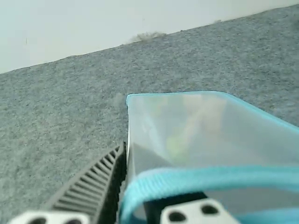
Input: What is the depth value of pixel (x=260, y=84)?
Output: 0.292 m
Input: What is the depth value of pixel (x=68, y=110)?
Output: 0.324 m
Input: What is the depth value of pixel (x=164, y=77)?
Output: 0.342 m
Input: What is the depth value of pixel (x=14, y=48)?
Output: 0.416 m
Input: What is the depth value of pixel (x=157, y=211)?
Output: 0.079 m
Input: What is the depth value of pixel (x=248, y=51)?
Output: 0.354 m
